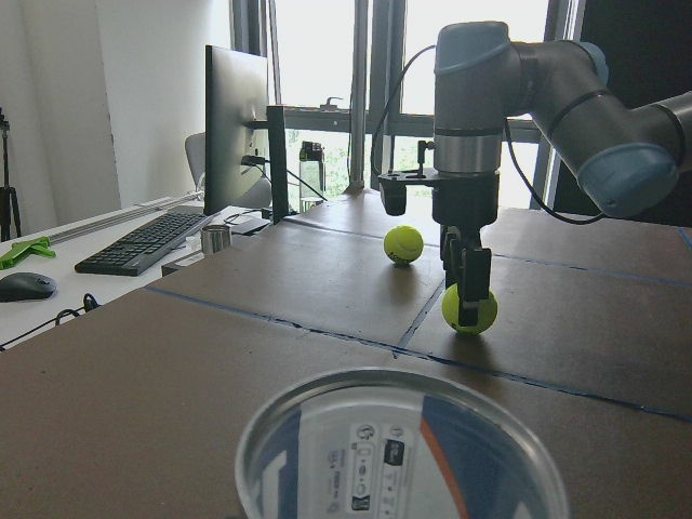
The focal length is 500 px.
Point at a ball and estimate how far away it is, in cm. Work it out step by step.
Position in the image: (402, 240)
Edges: (387, 255), (419, 233)
Size in pixels = √((419 - 387)² + (255 - 233)²) = 39 px
Actual size ≈ 6.5 cm
Depth = focal length × actual size / size in pixels = 500 × 6.5 / 39 = 83.3 cm
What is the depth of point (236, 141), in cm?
111.1
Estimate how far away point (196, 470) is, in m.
0.402
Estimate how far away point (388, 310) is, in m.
0.688
